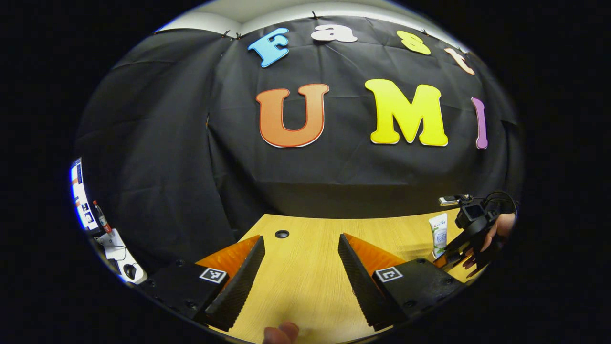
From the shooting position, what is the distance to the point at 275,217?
2.122 feet

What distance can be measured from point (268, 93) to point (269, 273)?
0.738 meters

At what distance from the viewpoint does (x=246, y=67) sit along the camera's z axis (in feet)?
1.803

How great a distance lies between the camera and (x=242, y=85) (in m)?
0.561

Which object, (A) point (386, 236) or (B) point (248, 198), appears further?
(B) point (248, 198)

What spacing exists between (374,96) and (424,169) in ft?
1.271

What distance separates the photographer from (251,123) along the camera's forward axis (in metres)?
0.587

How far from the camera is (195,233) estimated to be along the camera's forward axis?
0.551 m

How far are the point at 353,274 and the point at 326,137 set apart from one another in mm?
528

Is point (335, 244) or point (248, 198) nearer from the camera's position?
point (335, 244)

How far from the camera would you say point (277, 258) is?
389mm

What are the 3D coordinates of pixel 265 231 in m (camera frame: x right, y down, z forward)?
(-0.151, 0.247, 0.533)

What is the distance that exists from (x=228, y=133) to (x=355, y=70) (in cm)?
62.2

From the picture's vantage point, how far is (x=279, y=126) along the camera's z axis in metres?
0.575

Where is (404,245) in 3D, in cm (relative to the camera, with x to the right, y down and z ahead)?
(34.5, 27.7, 39.5)

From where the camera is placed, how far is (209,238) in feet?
2.001

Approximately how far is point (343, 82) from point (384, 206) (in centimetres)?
60.7

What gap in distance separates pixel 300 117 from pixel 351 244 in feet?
1.801

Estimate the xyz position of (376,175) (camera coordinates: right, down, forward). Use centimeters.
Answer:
(27.7, 0.0, 54.2)

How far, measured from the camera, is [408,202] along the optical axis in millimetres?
544
